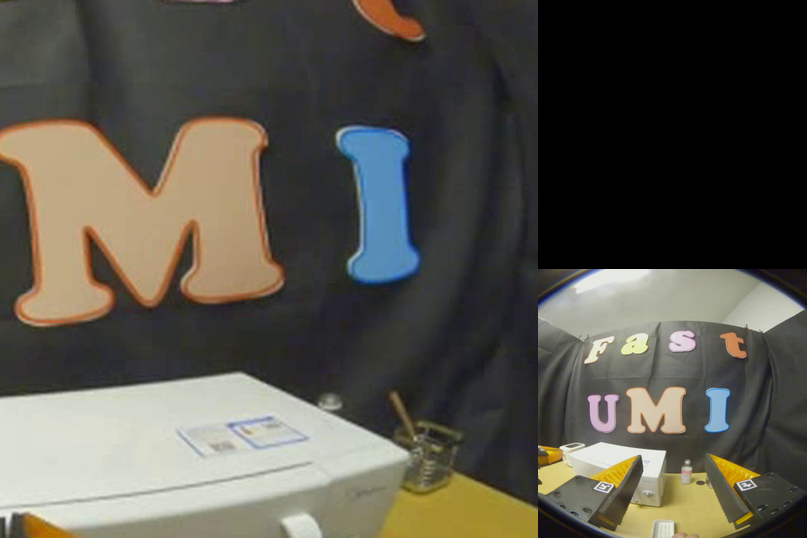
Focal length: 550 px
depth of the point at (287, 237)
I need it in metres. 0.751
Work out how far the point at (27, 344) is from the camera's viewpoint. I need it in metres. 0.581
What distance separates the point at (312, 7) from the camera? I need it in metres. 0.778
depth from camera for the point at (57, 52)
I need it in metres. 0.591
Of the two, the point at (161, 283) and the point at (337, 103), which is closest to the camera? point at (161, 283)
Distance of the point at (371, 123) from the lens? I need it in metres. 0.789
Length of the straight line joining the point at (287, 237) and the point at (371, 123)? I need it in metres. 0.246
